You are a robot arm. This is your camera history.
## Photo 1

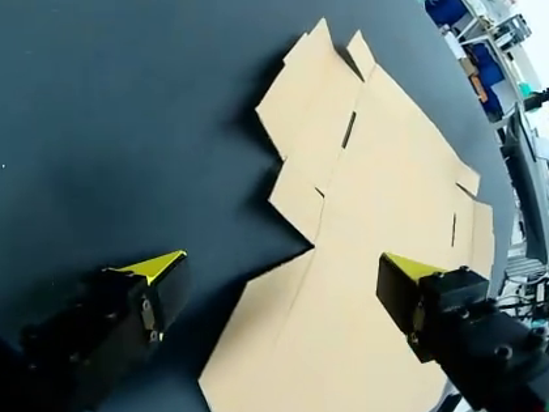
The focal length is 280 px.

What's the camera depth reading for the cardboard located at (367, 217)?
Approximately 20.5cm.
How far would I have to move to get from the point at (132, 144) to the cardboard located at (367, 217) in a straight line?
Approximately 17.0cm.
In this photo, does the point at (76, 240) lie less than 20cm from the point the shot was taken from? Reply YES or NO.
YES.
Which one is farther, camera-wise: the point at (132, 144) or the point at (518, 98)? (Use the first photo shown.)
The point at (518, 98).
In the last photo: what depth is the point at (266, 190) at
Approximately 16.7cm.
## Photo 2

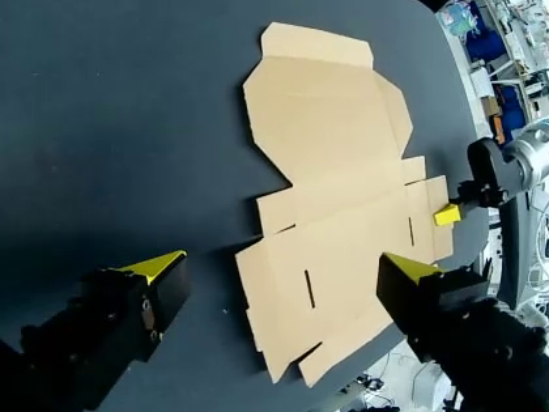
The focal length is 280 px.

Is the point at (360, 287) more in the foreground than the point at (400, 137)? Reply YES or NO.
YES.
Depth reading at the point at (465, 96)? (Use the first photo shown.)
Approximately 44.6cm.
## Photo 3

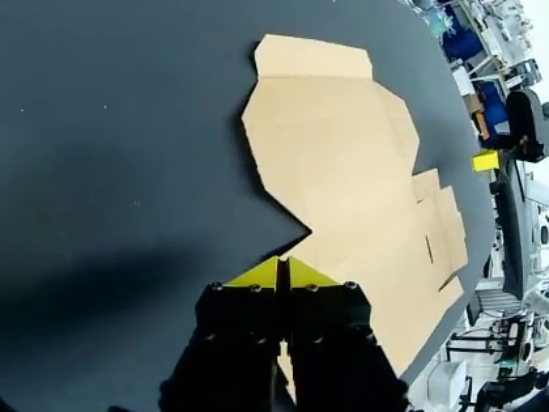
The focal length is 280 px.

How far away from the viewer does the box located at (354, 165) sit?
Approximately 26.4cm.
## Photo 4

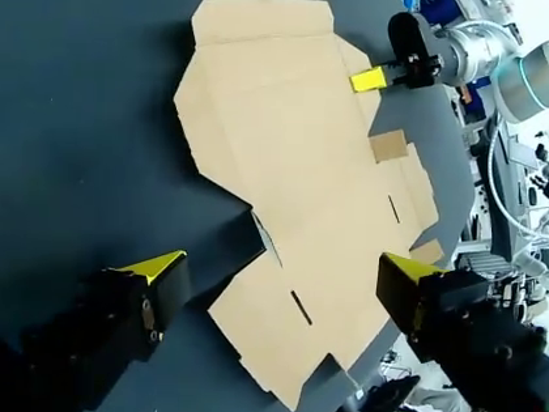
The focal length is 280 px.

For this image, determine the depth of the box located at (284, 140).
Approximately 25.1cm.
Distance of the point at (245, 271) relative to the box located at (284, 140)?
Approximately 12.3cm.
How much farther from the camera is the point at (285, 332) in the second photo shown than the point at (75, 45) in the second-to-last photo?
12.2cm.
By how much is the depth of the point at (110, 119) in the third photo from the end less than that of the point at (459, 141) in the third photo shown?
30.8cm.
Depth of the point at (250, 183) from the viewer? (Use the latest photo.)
Approximately 22.6cm.
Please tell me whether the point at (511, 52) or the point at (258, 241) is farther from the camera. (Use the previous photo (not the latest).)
The point at (511, 52).
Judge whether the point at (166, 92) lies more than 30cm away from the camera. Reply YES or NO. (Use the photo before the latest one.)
NO.
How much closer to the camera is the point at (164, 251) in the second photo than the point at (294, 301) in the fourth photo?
3.7cm.
